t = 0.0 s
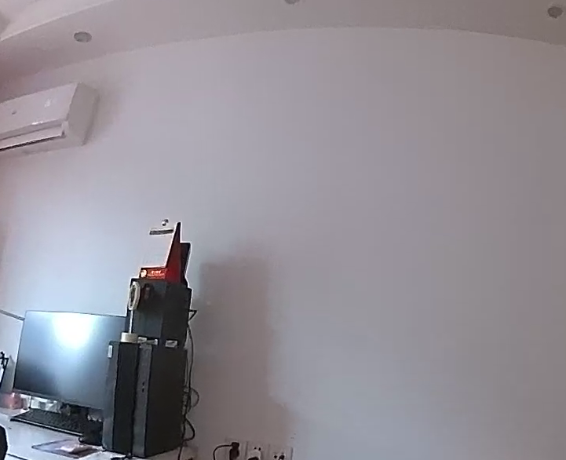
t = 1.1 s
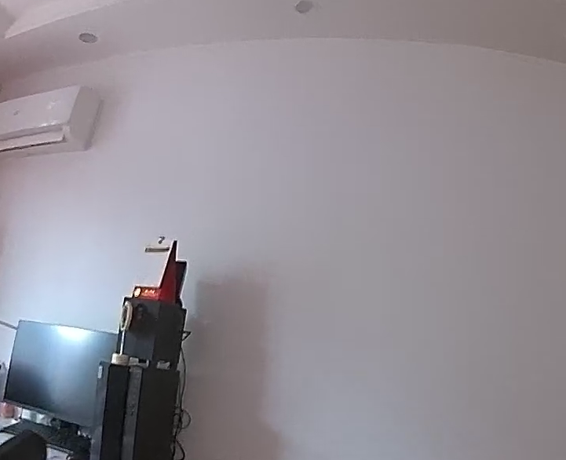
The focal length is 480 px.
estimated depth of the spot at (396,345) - 5.1 feet
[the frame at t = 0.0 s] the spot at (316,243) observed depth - 5.8 feet
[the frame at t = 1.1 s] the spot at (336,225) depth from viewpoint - 5.7 feet
